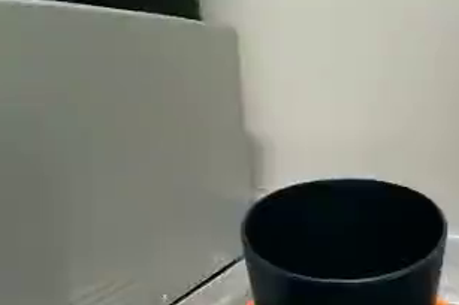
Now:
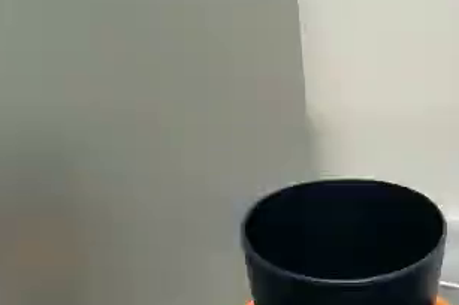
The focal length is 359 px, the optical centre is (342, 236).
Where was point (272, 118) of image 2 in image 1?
[216, 138]
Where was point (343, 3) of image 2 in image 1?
[279, 52]
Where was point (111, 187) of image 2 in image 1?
[95, 183]
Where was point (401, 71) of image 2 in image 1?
[321, 106]
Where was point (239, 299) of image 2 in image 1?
[184, 269]
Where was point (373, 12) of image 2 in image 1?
[300, 62]
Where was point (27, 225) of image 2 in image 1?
[42, 203]
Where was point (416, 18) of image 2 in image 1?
[330, 70]
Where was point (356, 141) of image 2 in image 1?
[289, 156]
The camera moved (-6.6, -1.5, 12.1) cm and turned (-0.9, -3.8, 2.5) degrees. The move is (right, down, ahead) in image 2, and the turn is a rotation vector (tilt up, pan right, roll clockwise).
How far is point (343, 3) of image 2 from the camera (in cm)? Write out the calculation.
Same point in image 1: (279, 52)
Lens distortion: small
With the camera's turn undone = (279, 52) rotated by (0.9, 3.8, -2.5) degrees = (295, 49)
Shift in x = 295 − 343 = -48 px
Pixels from centre = 295 − 342 = -47 px
Depth = (focal length × move right − pixels from centre × move ahead) ÷ shift = (359 × (-6.6) − (-47) × 12.1) ÷ (-48) = (-2369.4 − (-568.7)) ÷ (-48) = -1800.7 ÷ (-48) = 37.5 cm
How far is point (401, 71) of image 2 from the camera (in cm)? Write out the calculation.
Same point in image 1: (321, 106)
Lens distortion: small
With the camera's turn undone = (321, 106) rotated by (0.9, 3.8, -2.5) degrees = (339, 100)
Shift in x = 339 − 401 = -62 px
Pixels from centre = 339 − 342 = -3 px
Depth = (focal length × move right − pixels from centre × move ahead) ÷ shift = (359 × (-6.6) − (-3) × 12.1) ÷ (-62) = (-2369.4 − (-36.3)) ÷ (-62) = -2333.1 ÷ (-62) = 37.6 cm
